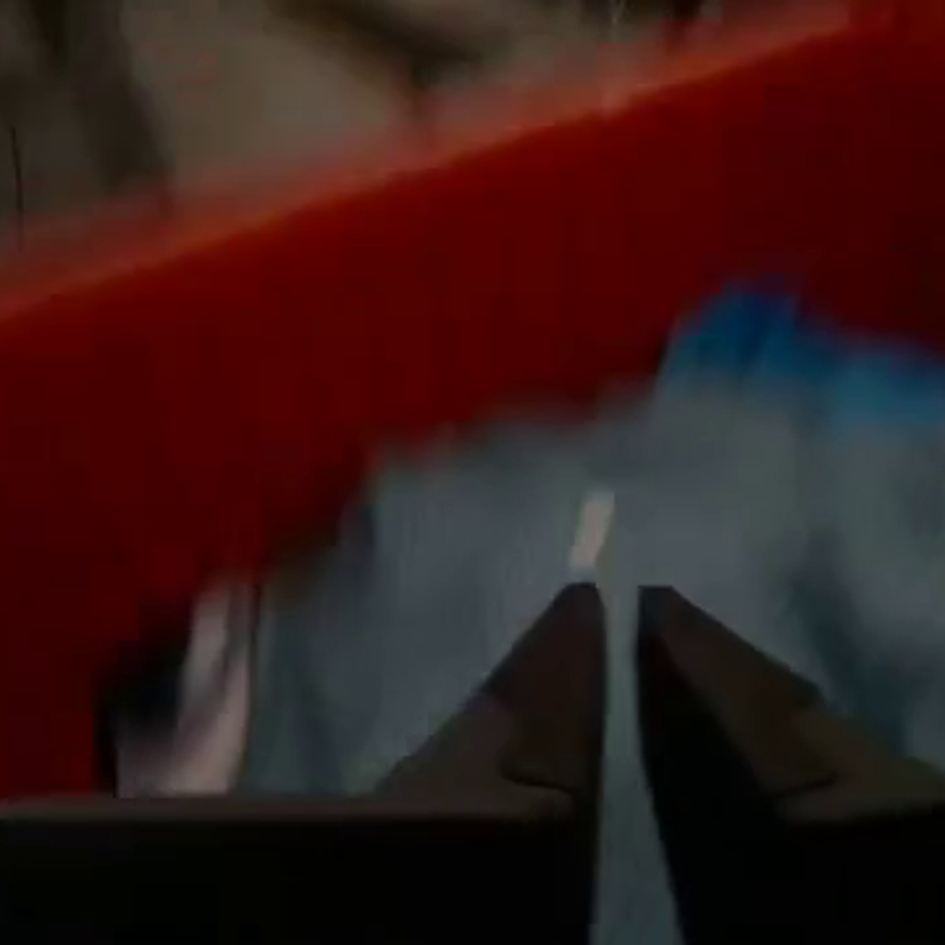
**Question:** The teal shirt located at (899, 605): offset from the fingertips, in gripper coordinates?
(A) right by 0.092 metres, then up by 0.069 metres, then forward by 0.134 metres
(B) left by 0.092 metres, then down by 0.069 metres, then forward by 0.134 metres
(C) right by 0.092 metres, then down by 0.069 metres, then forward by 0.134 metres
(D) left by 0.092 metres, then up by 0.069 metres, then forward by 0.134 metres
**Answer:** C

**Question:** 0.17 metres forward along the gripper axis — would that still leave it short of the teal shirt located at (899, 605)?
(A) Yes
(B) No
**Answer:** B

